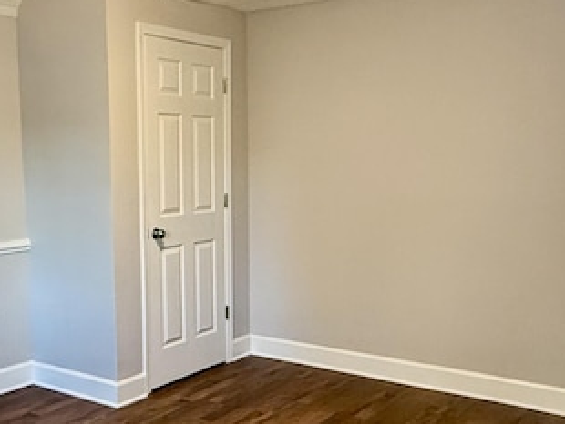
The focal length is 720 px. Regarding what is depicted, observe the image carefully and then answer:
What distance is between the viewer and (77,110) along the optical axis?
12.6ft

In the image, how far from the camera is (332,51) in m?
4.47

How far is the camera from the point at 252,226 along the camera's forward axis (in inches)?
192

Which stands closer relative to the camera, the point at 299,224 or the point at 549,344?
the point at 549,344

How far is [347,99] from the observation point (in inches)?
175

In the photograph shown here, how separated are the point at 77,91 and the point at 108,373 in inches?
61.2

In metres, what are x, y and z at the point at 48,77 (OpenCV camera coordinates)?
(-1.30, -0.75, 3.92)

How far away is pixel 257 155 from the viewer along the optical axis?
482 cm

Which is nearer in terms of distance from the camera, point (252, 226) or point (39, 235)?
point (39, 235)

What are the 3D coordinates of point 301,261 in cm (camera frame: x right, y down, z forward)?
(11, 32, 472)

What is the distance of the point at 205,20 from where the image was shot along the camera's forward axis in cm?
439

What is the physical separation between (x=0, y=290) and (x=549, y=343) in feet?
9.80

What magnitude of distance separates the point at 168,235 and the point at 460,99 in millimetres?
1770

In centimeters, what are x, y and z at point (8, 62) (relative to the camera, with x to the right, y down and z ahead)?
(-156, -85, 398)

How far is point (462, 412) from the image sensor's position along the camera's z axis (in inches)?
155

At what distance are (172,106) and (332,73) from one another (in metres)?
1.01

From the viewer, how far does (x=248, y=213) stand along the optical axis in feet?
16.0

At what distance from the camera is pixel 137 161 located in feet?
12.9

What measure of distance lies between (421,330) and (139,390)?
5.46 ft

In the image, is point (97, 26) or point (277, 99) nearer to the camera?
point (97, 26)

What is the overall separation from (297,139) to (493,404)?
191 cm
